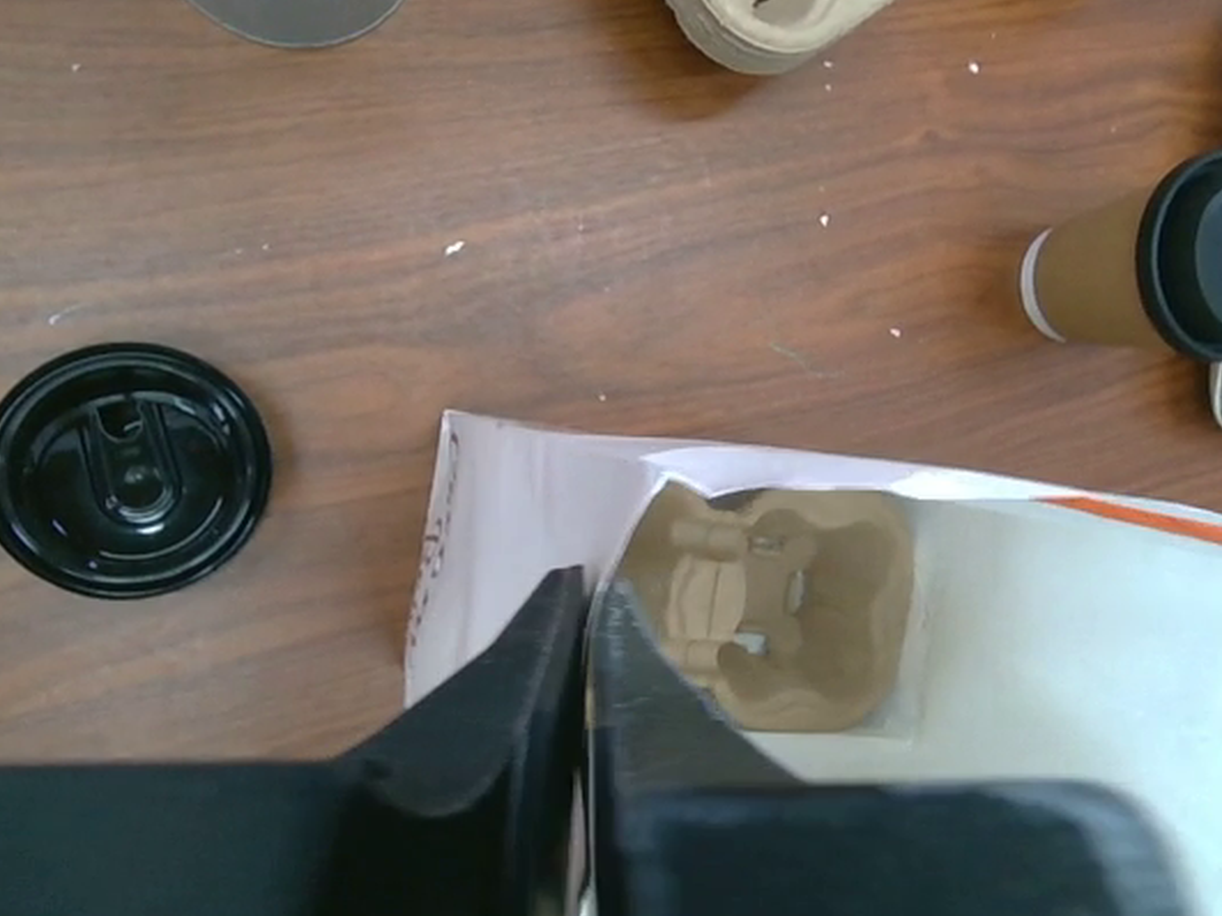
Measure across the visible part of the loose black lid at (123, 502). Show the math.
Real size ≈ 8.9 cm
Edges: (123, 344), (123, 599)
Apparent size = 599 - 344 = 255 px
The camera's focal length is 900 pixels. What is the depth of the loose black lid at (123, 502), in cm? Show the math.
Distance from the camera = focal length · real size / apparent size = 900 · 8.9 / 255 = 31.4 cm
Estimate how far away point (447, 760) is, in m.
0.076
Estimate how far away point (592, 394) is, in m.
0.393
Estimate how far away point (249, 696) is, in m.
0.354
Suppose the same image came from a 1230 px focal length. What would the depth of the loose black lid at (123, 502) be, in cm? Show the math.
Distance from the camera = focal length · real size / apparent size = 1230 · 8.9 / 255 = 42.9 cm
